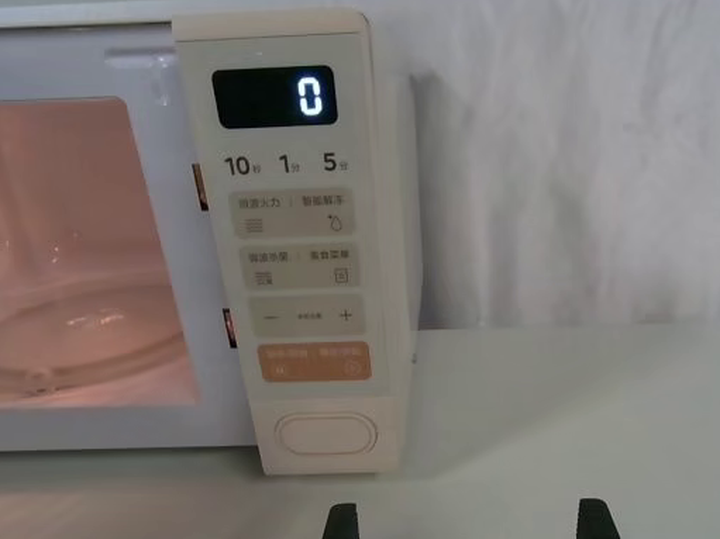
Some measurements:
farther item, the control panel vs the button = button
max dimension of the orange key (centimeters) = 5.8
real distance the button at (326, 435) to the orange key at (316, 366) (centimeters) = 4.4
